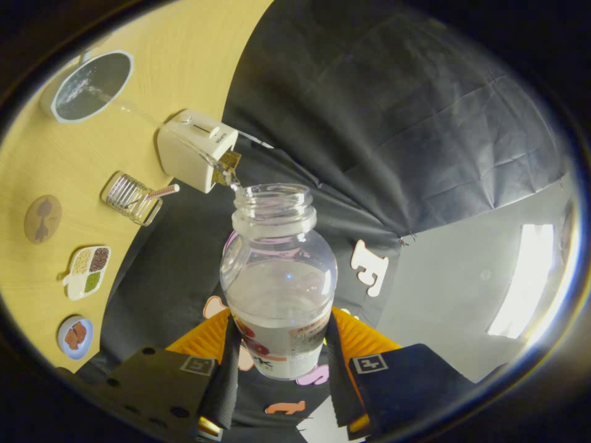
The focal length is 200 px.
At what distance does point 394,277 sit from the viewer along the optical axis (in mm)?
1195

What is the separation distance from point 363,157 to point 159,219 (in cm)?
94.9

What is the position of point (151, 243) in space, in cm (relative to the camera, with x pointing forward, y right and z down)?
(62.0, -54.5, 9.2)

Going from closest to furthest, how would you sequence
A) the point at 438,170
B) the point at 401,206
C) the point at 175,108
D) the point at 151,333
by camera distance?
the point at 175,108, the point at 151,333, the point at 438,170, the point at 401,206

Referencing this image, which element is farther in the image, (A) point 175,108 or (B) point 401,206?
(B) point 401,206

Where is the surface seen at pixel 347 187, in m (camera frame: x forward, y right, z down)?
(1.097, 0.293, -0.221)

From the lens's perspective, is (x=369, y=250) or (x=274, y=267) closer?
(x=274, y=267)

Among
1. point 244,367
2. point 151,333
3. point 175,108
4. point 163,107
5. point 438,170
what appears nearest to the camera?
point 163,107

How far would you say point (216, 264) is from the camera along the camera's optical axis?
28.44 inches

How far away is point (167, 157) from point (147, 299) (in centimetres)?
57.8

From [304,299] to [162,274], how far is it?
741 mm

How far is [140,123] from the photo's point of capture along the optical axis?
261 millimetres

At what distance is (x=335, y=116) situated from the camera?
734 mm

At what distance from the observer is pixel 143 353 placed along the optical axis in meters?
0.051

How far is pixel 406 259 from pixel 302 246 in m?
1.458

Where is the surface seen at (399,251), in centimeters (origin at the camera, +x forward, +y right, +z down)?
(130.0, 75.2, 24.2)

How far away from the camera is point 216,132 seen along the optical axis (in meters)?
0.387

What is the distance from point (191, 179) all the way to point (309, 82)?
62.2 cm

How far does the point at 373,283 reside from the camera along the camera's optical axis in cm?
109.9

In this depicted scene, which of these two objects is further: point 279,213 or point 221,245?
point 221,245

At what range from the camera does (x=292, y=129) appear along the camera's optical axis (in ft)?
2.815

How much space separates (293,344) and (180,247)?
72.8 cm

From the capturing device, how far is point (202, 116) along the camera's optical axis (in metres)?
0.383
